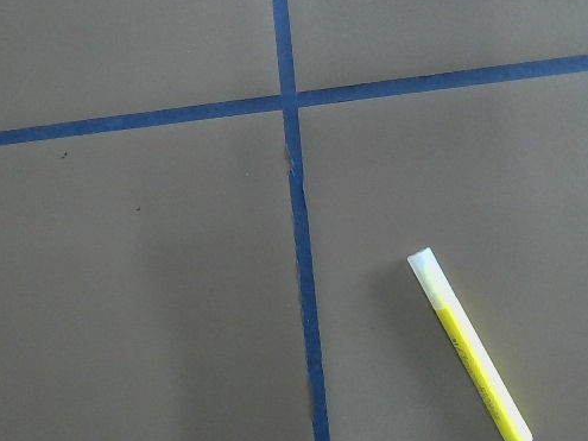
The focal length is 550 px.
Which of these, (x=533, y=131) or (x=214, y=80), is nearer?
(x=533, y=131)

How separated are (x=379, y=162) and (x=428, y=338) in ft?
0.379

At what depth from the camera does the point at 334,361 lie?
1.172ft

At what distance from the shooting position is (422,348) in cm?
35.0

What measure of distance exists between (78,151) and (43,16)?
10.0cm

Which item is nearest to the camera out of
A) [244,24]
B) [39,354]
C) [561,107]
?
[561,107]

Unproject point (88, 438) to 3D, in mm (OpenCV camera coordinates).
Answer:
(-139, 147, 381)

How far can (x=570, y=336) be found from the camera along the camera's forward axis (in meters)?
0.337

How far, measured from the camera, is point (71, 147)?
381mm

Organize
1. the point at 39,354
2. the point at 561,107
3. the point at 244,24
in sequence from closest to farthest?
1. the point at 561,107
2. the point at 244,24
3. the point at 39,354

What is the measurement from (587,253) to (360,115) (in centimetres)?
16.4

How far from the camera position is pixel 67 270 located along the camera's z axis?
0.382 m

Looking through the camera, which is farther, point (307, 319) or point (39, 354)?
point (39, 354)

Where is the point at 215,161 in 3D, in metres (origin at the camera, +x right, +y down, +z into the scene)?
(-0.052, -0.040, 0.367)

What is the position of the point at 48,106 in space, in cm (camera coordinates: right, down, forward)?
(-17.2, -8.0, 38.3)

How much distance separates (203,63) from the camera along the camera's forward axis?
1.203 ft

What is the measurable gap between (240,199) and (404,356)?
0.146 m

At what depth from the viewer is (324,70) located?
1.166 ft

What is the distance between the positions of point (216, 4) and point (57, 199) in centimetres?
17.3

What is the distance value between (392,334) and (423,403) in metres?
0.047

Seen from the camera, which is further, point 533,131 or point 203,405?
point 203,405

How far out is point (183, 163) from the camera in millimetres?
370

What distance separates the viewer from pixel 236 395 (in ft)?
1.203
